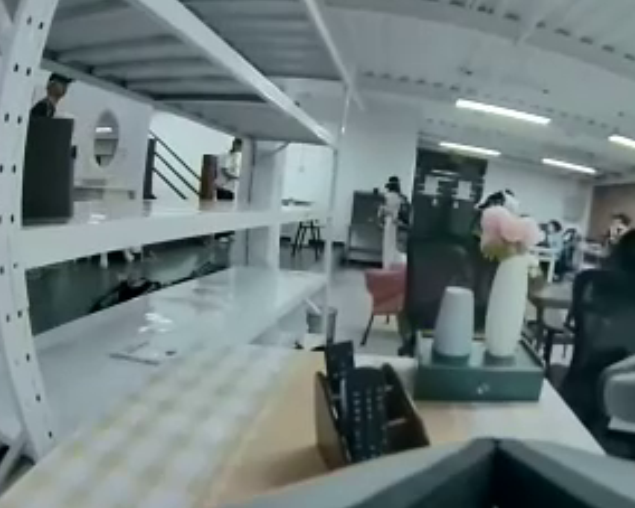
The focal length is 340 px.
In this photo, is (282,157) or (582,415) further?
(282,157)

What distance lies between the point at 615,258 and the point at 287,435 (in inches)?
36.98

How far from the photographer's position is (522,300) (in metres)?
0.550

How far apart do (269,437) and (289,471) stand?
79 mm

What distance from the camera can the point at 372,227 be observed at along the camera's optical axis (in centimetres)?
523.9

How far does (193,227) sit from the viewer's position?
2.919 ft

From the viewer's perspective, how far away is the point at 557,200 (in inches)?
159.12

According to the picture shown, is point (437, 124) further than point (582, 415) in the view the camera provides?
Yes

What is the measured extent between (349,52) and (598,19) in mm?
2734

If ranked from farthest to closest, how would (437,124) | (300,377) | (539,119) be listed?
1. (437,124)
2. (539,119)
3. (300,377)

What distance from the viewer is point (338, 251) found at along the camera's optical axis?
551.7 centimetres

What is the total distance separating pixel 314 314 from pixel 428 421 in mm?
1973

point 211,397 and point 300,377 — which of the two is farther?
point 300,377

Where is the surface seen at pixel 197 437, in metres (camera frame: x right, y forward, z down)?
(-0.190, 0.490, 0.254)

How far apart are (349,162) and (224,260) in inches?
92.04

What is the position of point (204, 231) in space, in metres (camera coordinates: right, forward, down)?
(-0.291, 0.941, -0.057)

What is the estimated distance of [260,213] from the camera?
49.01 inches

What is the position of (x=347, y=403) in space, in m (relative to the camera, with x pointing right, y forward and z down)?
(0.024, 0.353, 0.159)

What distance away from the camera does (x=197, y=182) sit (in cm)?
495.1

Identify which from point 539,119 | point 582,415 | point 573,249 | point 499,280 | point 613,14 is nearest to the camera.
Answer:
point 499,280

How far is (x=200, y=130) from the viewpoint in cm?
492.9

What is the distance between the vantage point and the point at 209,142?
496.0cm

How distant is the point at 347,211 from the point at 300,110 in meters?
3.981
